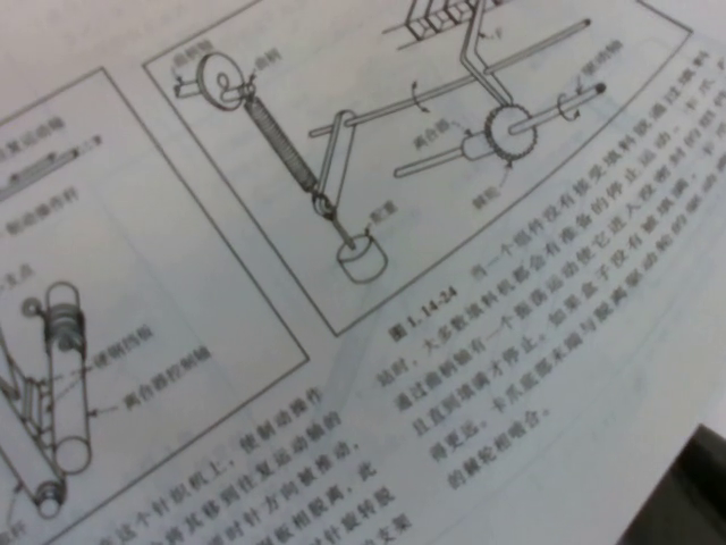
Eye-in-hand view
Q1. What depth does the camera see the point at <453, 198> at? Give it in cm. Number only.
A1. 12.7

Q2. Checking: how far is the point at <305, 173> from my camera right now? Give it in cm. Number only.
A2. 12.6

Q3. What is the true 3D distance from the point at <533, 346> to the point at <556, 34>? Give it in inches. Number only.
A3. 2.4

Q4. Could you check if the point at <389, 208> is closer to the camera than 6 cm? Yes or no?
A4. No.

